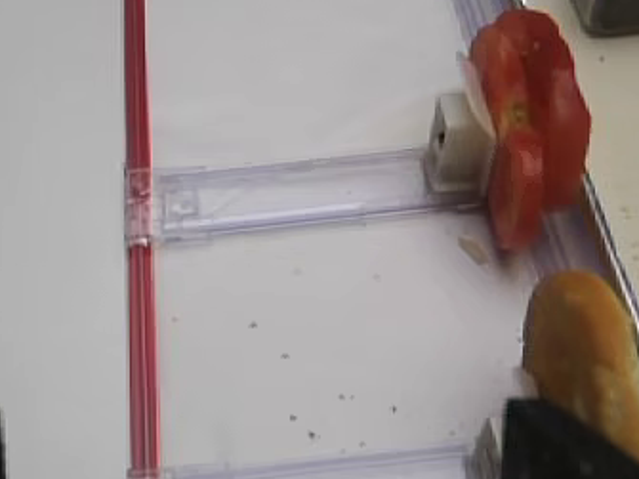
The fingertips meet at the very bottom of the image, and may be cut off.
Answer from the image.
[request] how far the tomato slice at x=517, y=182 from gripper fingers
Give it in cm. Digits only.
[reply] 24.6
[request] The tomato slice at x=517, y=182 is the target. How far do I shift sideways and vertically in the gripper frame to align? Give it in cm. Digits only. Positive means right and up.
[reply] 10.0, -3.1
